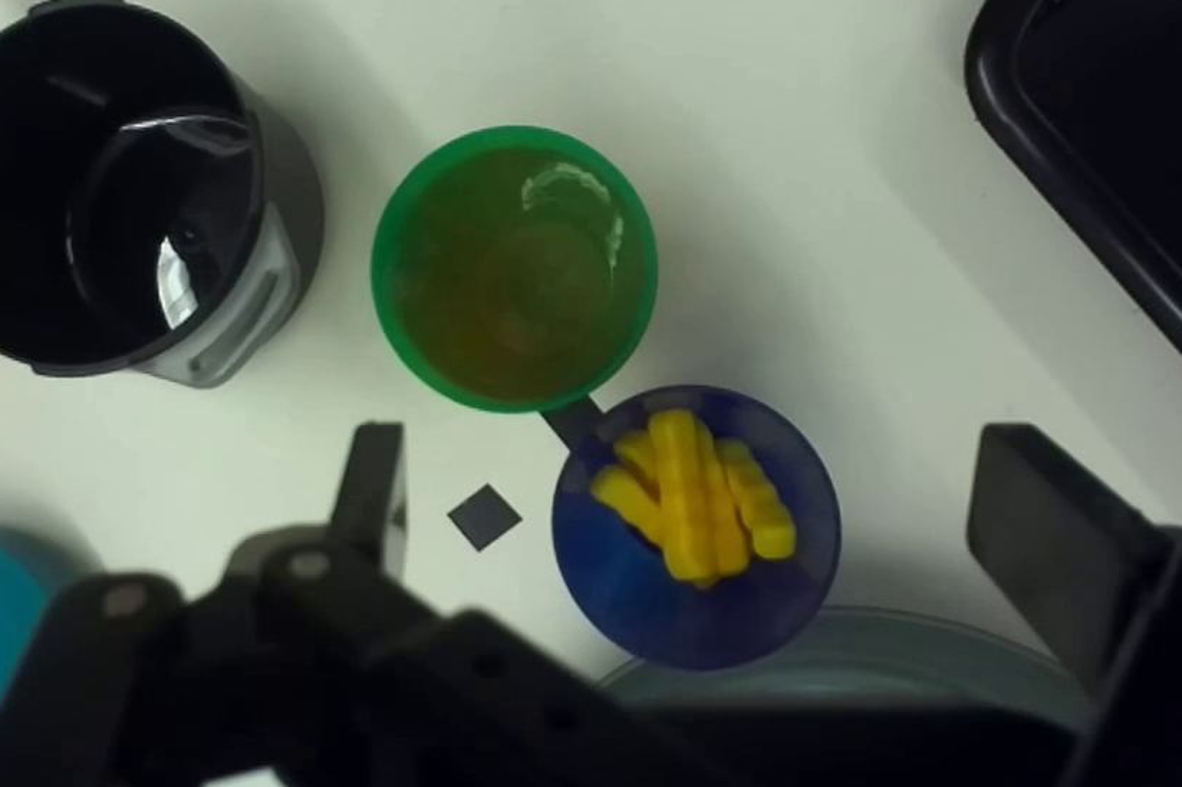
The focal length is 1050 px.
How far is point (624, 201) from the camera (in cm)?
28.1
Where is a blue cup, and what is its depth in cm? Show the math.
Location: (688, 628)
Endpoints: (553, 528), (839, 528)
Span in pixels = 839 − 553 = 286 px
Physical span ≈ 8.5 cm
Distance from the camera = focal length × physical span / span in pixels = 1050 × 8.5 / 286 = 31.2 cm
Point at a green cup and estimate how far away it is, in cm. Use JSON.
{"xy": [516, 233], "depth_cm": 36.0}
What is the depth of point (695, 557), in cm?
30.7
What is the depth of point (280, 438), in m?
0.392
